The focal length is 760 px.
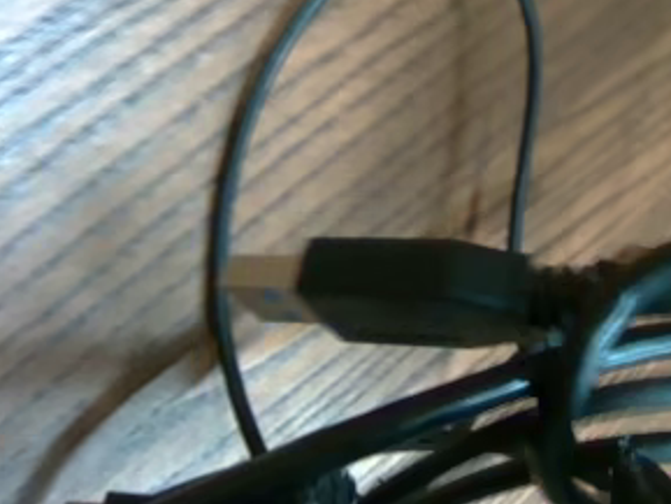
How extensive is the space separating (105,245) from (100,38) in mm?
43

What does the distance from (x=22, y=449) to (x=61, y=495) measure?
0.56 inches

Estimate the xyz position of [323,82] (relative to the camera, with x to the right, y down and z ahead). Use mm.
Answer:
(-2, -42, 191)

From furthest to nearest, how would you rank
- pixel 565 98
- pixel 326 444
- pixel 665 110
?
pixel 665 110
pixel 565 98
pixel 326 444

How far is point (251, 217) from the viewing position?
18.8 centimetres

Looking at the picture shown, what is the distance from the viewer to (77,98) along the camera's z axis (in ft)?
0.546

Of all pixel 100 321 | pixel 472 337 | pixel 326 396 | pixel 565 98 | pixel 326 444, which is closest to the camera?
pixel 326 444

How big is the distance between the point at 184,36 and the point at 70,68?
0.080 ft

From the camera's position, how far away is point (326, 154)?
0.195 metres

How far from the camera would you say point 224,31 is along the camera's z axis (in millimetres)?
177

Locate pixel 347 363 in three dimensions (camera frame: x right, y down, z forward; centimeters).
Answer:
(0.4, 3.0, 20.8)

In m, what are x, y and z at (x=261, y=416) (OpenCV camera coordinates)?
(-0.017, 0.041, 0.199)

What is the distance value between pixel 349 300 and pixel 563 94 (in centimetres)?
14.5

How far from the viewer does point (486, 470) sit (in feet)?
0.351

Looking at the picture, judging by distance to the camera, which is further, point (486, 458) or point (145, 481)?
point (145, 481)

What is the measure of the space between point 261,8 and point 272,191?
0.141ft

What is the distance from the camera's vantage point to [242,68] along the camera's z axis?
181 millimetres

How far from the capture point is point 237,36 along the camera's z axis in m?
0.179

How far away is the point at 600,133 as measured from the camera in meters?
0.239

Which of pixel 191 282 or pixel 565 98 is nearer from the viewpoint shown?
pixel 191 282

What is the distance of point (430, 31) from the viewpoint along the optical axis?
202 mm

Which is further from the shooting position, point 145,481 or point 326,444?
point 145,481

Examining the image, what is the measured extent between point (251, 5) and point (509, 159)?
3.49 inches
